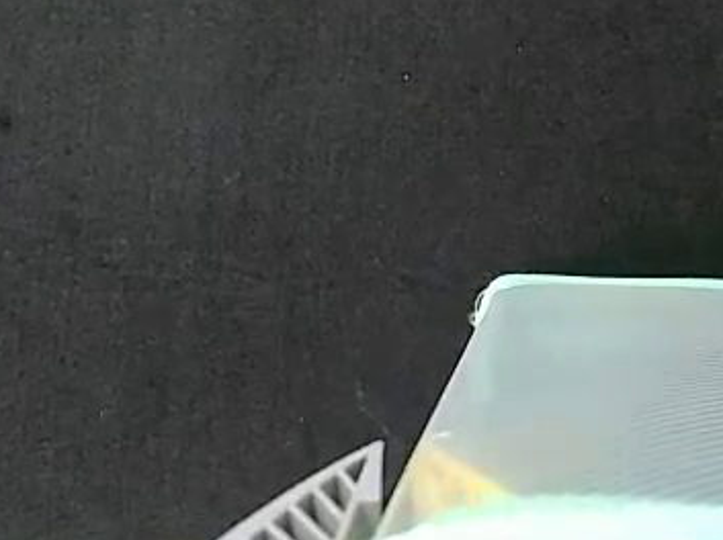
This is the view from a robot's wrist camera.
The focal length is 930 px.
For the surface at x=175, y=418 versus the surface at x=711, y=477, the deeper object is the surface at x=175, y=418.
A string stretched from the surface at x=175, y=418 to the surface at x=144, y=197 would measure 0.054 m.
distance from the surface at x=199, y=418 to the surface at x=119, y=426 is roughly 0.020 m
